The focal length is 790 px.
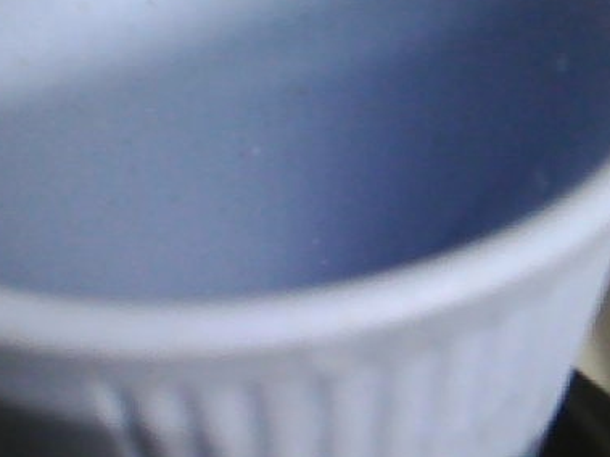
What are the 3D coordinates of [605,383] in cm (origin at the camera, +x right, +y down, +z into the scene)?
(9.9, 5.1, 27.4)

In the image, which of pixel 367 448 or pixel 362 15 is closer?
pixel 367 448

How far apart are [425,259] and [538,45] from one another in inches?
1.54

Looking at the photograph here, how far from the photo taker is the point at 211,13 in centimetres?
10.8

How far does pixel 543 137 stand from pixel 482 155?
0.012 metres

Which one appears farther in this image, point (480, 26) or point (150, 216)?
point (150, 216)

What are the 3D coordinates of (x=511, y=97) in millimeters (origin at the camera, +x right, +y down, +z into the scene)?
(25, -16, 97)

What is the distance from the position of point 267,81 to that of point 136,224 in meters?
0.030

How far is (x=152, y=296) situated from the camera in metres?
0.127

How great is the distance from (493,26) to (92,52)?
2.03 inches

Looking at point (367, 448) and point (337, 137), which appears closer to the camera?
point (367, 448)

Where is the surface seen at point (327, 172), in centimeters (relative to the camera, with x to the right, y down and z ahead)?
(0.3, -0.9, 12.2)

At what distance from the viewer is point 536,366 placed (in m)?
0.068

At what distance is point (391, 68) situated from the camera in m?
0.109

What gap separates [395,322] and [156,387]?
0.016 metres

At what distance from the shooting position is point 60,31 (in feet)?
0.327

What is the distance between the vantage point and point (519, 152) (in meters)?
0.098

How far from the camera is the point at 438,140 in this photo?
0.110 meters

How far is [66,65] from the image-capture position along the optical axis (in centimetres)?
10.2

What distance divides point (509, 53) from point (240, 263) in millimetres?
57

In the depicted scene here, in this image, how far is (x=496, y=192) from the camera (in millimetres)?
103

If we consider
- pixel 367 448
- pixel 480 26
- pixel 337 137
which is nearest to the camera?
pixel 367 448

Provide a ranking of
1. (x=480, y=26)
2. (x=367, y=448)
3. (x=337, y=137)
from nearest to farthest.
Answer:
(x=367, y=448) → (x=480, y=26) → (x=337, y=137)
